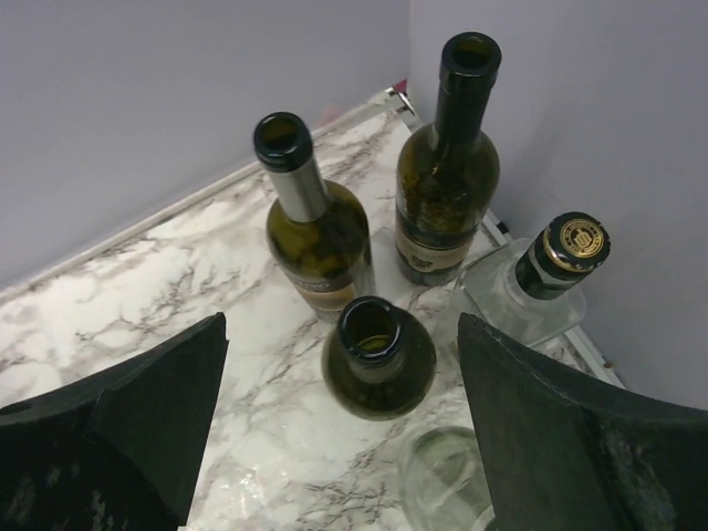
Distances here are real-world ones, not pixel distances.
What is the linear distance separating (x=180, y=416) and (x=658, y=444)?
0.339ft

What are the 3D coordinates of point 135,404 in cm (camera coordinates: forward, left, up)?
(9.0, 4.6, -2.8)

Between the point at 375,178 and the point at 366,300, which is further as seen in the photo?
the point at 375,178

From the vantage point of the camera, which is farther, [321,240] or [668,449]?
[321,240]

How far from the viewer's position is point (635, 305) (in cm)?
38.8

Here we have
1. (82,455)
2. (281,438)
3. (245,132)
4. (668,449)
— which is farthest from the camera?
(245,132)

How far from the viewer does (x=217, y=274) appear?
0.501 metres

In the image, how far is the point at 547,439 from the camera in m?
0.078

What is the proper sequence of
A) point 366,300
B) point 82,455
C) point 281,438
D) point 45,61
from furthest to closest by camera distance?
point 281,438, point 45,61, point 366,300, point 82,455

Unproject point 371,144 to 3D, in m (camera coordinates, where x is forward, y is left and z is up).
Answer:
(0.544, -0.017, 0.156)

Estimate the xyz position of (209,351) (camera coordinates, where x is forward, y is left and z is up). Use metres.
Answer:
(0.133, 0.045, -0.025)

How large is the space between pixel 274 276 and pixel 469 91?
33.1 centimetres

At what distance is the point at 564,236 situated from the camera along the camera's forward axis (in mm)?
193

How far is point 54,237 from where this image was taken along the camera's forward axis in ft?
1.610

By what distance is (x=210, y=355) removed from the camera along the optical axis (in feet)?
0.440

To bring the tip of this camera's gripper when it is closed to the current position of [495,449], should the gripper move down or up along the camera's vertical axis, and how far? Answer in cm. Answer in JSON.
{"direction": "down", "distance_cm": 2.6}

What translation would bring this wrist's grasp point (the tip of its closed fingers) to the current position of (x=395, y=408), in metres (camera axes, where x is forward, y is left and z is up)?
(0.108, -0.028, -0.064)

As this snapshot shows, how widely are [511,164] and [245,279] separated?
1.049 feet

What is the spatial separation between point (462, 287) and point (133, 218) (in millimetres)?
427

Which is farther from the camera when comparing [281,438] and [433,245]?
[281,438]

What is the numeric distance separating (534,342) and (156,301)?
1.347 feet

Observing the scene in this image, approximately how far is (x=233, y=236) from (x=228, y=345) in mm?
129

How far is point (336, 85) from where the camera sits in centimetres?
52.2

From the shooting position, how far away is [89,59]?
1.152ft

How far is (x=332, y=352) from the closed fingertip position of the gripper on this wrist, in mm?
119

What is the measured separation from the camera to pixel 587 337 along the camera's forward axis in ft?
1.552

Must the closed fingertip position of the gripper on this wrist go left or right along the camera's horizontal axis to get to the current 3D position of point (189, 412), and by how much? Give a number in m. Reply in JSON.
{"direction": "left", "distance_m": 0.040}
